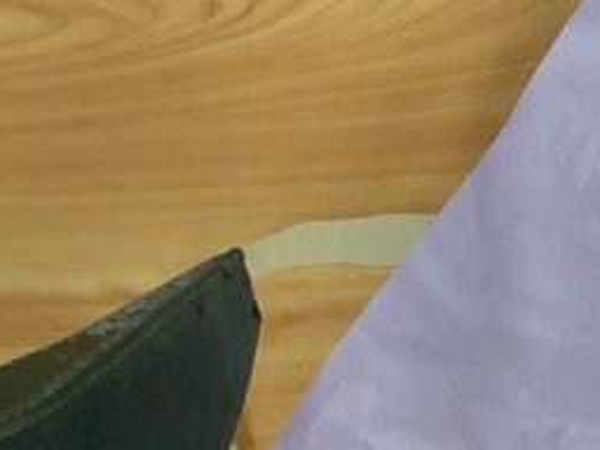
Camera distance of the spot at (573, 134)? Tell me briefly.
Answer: The depth is 30.4cm.
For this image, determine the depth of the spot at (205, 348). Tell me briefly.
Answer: It's roughly 13.3cm from the lens.
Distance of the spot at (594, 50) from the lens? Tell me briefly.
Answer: Close to 30.3cm.
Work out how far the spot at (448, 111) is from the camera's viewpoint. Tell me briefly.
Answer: Approximately 37.0cm.
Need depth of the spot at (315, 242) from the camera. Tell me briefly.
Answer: About 37.8cm from the camera.
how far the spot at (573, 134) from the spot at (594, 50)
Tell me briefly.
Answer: Approximately 2.7cm.
